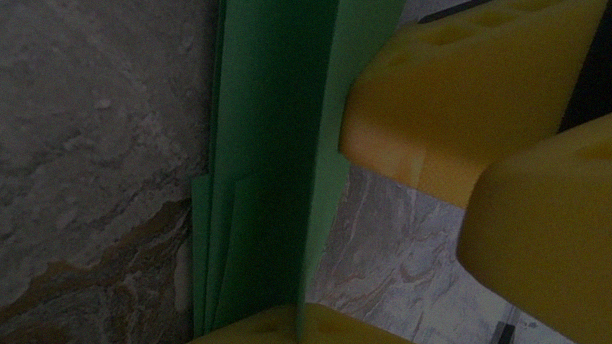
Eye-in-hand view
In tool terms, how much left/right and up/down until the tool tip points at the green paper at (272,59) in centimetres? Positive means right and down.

-0.4, -5.4

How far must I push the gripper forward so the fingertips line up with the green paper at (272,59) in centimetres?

0.9

